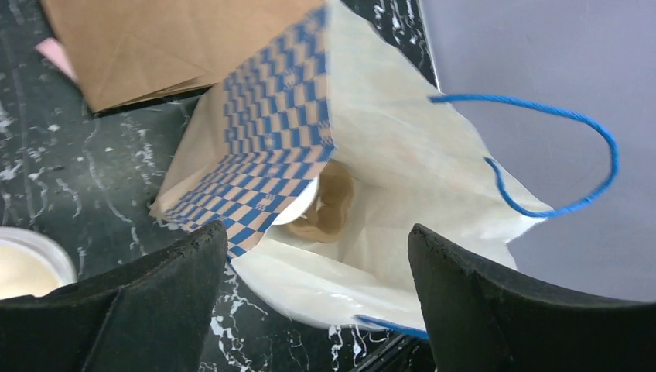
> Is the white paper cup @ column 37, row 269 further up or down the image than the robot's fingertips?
Down
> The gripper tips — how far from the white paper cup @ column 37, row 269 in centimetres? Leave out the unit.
17.1
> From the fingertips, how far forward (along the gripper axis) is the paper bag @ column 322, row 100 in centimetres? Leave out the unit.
6.7
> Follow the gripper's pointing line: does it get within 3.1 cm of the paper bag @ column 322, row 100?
Yes
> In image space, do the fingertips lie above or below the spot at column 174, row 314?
Above
